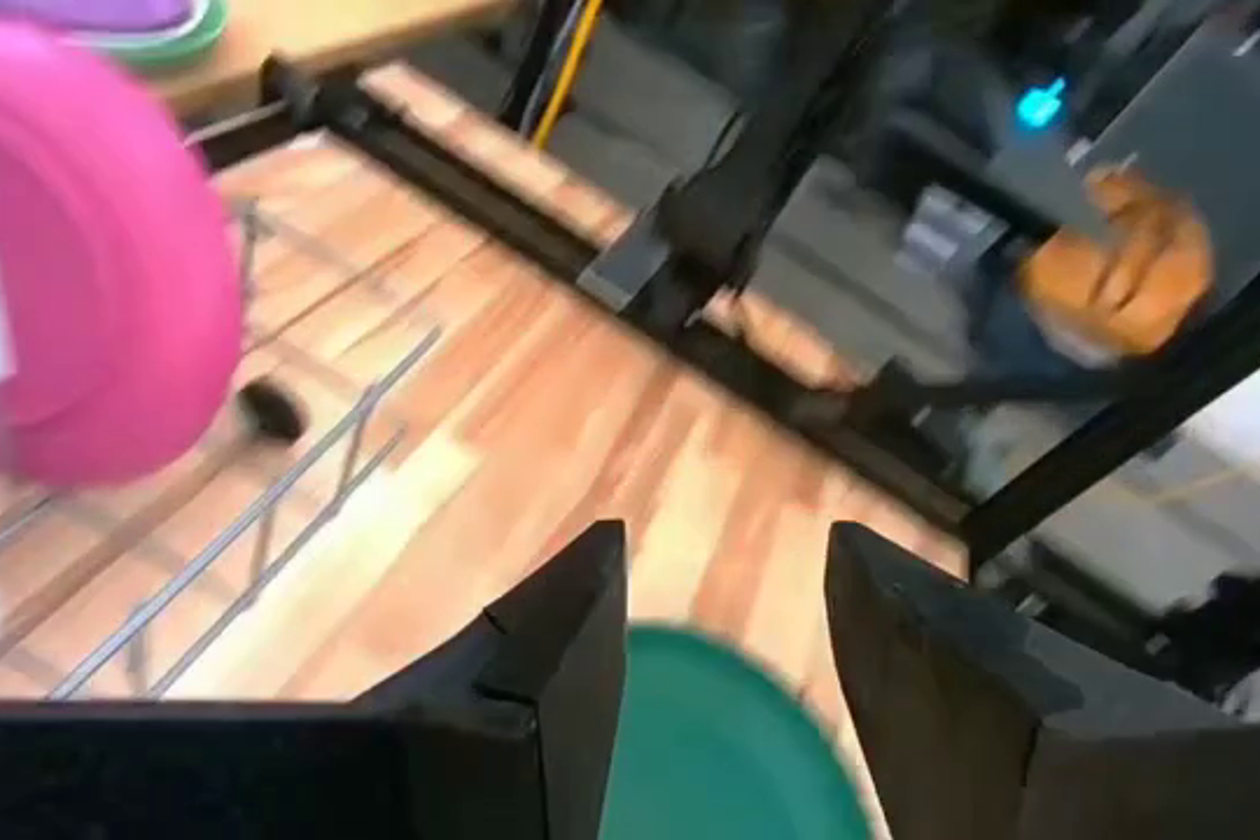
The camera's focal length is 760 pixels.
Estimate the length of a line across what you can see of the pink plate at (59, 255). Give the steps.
Real size ≈ 17.9 cm
Edge pixels: (63, 45), (63, 484)
Size in the image = 484 - 45 = 439 px
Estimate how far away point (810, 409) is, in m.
0.69
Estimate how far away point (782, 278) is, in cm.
228.7
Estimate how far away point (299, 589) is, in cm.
41.8
